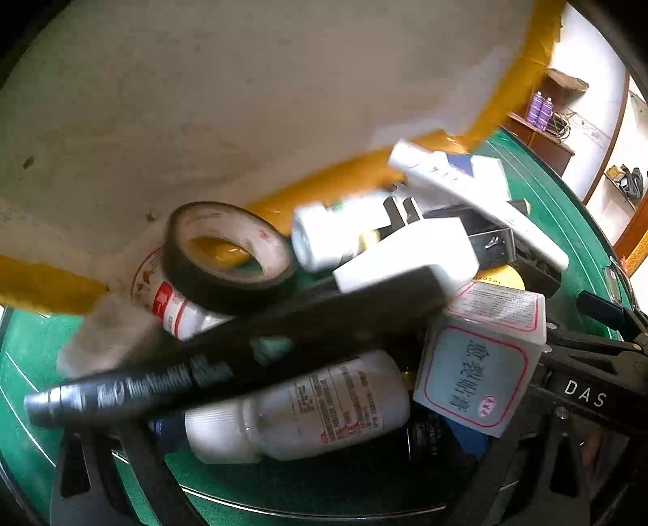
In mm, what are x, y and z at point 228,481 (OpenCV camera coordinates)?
(-40, 88, 76)

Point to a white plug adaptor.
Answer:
(409,255)

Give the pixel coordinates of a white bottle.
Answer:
[299, 408]

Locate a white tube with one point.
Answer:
(478, 198)

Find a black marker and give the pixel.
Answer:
(227,364)

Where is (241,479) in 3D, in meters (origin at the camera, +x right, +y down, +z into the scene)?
(-0.034, 0.087, 0.077)

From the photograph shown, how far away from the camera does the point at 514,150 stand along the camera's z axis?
0.329 meters

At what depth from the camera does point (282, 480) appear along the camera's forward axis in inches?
3.10

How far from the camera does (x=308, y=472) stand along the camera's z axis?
0.266 ft

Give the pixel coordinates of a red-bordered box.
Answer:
(478, 364)

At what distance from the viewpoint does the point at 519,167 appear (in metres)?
0.274

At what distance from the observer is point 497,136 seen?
1.204 feet

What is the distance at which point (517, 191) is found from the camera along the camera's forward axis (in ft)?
0.733

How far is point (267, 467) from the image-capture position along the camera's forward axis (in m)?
0.082

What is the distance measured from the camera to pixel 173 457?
0.079 m

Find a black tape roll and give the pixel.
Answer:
[231, 259]
